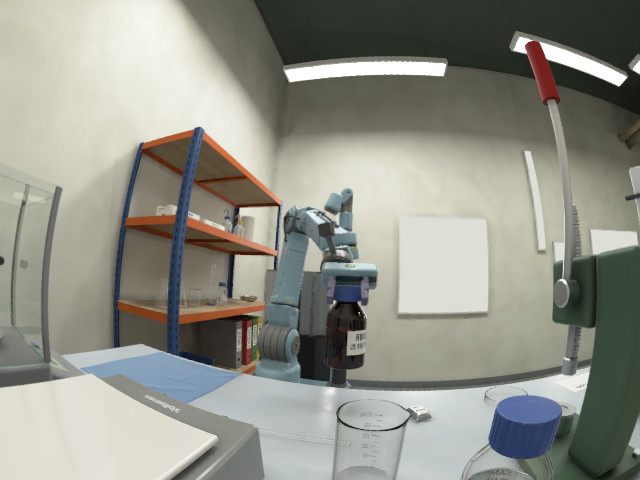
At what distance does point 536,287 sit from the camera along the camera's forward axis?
2.336 m

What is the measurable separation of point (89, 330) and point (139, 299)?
378 mm

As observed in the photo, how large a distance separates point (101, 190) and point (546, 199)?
4140 millimetres

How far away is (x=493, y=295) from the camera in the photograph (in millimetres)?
2451

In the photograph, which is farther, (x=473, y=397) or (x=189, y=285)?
(x=189, y=285)

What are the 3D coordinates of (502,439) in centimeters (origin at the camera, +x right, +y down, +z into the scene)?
(10.9, 11.9, 10.1)

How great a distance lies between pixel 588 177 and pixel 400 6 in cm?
337.1

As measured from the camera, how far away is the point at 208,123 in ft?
6.009

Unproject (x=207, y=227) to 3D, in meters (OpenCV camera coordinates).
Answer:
(-0.542, -0.060, 1.212)

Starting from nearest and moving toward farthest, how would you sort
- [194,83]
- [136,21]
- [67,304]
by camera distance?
[67,304]
[136,21]
[194,83]

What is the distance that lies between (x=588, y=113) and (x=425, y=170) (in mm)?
3413

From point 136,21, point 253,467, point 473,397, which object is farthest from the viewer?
point 136,21

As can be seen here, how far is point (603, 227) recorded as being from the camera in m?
2.171

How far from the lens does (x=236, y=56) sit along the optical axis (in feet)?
6.829

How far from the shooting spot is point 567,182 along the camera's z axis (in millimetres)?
199

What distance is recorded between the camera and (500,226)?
255.2 cm

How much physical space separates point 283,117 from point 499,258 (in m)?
3.218

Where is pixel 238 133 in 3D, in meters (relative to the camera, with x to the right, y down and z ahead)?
(-0.768, -1.004, 2.309)

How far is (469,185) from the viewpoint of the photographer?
2703 millimetres

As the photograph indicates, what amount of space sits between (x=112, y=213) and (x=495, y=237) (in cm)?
335.1

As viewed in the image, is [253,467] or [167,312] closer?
[253,467]

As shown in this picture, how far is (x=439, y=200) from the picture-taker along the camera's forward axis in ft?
9.029

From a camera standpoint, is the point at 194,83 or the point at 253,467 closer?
the point at 253,467
